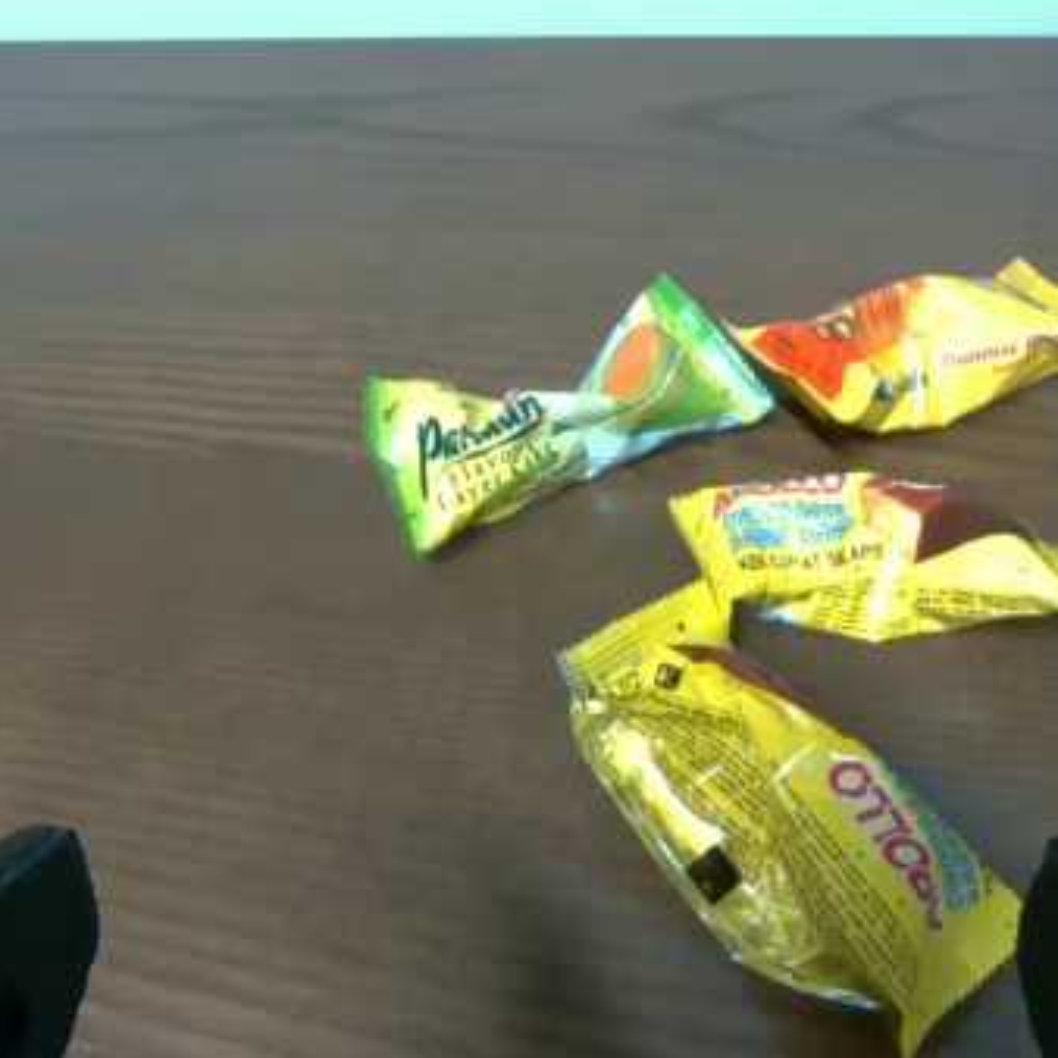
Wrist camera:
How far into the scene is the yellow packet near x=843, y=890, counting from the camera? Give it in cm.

The yellow packet near x=843, y=890 sits about 19.9 centimetres away.

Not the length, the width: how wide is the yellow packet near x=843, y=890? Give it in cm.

It's about 5.0 centimetres across.

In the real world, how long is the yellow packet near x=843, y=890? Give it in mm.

close to 104 millimetres

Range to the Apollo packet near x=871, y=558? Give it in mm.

The depth is 265 millimetres.

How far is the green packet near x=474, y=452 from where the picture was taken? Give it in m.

It's 0.293 metres away.

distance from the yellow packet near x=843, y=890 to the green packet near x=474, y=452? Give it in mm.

Looks like 154 millimetres.

